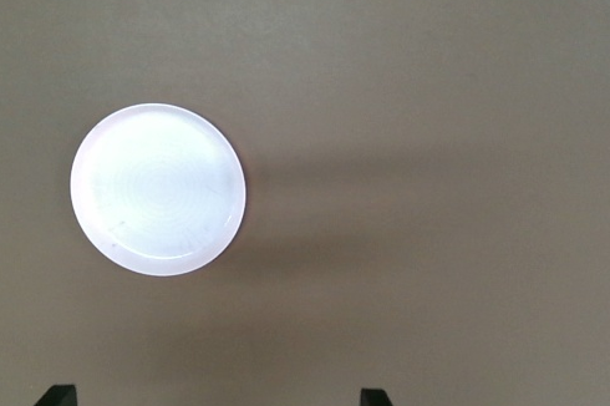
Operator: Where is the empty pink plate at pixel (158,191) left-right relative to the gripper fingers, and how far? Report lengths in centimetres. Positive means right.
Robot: -9
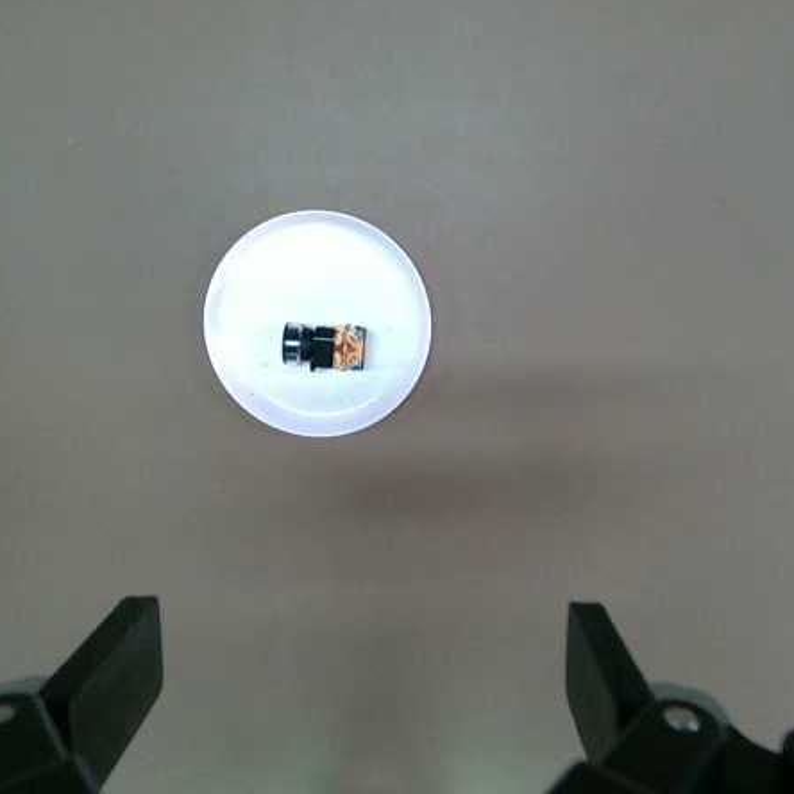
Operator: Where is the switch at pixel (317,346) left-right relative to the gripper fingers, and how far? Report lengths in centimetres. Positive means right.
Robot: -6
